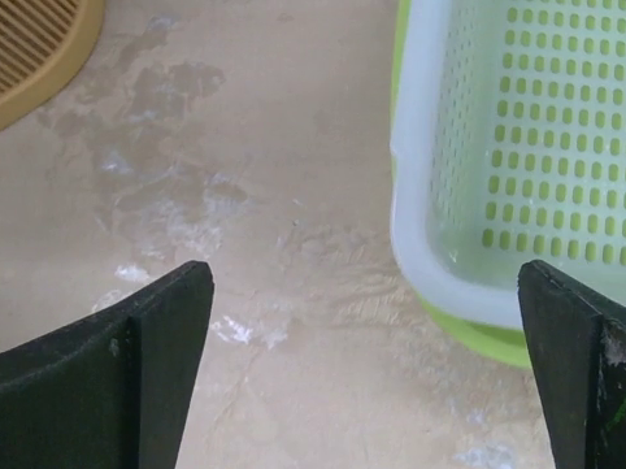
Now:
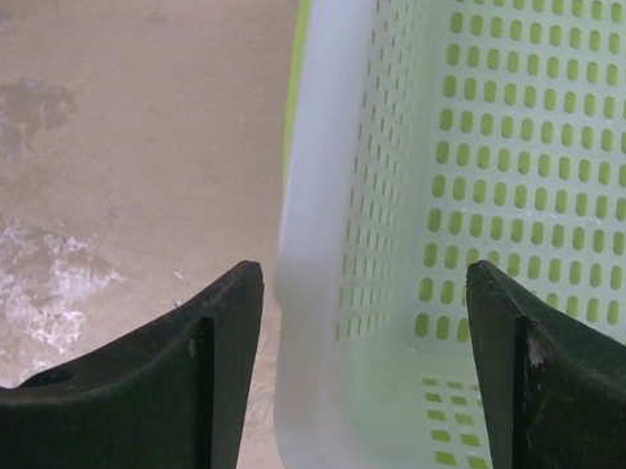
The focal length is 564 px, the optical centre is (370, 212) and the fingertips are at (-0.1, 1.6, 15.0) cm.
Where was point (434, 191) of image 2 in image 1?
[496, 137]
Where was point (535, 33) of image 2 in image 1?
[574, 21]
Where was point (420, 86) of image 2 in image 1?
[484, 62]
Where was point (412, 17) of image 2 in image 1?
[477, 15]
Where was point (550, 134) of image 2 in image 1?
[587, 94]
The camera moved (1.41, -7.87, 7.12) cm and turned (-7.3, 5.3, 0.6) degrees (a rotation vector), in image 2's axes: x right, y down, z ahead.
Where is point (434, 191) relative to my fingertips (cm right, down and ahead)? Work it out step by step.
Match in image 1: (496, 137)
Lens distortion: small
With the camera's turn undone = (496, 137) rotated by (7.3, -5.3, -0.6) degrees = (443, 63)
Parallax in y = 63 - 191 = -128 px
Pixels from centre = 63 - 212 = -149 px
Depth = (focal length * move down - pixels from centre * move ahead) / parallax = (564 * (-7.87) - (-149) * 7.12) / (-128) = (-4438.68 - (-1060.88)) / (-128) = -3377.8 / (-128) = 26.4 cm
Right of the camera = (x - centre x) * depth / focal length = (434 - 370) * 26.4 / 564 = 3.0 cm
Down from the camera = (y - centre y) * depth / focal length = (191 - 212) * 26.4 / 564 = -1.0 cm
Offset = (right, down, depth) - fingertips = (3.0, -1.0, 26.4) - (-0.1, 1.6, 15.0) = (3.1, -2.6, 11.4) cm
Between the fingers? no
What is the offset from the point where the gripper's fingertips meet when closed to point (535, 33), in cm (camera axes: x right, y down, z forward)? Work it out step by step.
Match in image 1: (574, 21)
Lens distortion: small
With the camera's turn undone = (574, 21) rotated by (7.3, -5.3, -0.6) degrees = (523, -58)
Parallax in y = -58 - 33 = -91 px
Pixels from centre = -58 - 212 = -270 px
Depth = (focal length * move down - pixels from centre * move ahead) / parallax = (564 * (-7.87) - (-270) * 7.12) / (-91) = (-4438.68 - (-1922.4)) / (-91) = -2516.28 / (-91) = 27.7 cm
Right of the camera = (x - centre x) * depth / focal length = (535 - 370) * 27.7 / 564 = 8.1 cm
Down from the camera = (y - centre y) * depth / focal length = (33 - 212) * 27.7 / 564 = -8.8 cm
Offset = (right, down, depth) - fingertips = (8.1, -8.8, 27.7) - (-0.1, 1.6, 15.0) = (8.2, -10.4, 12.7) cm
Between the fingers? no
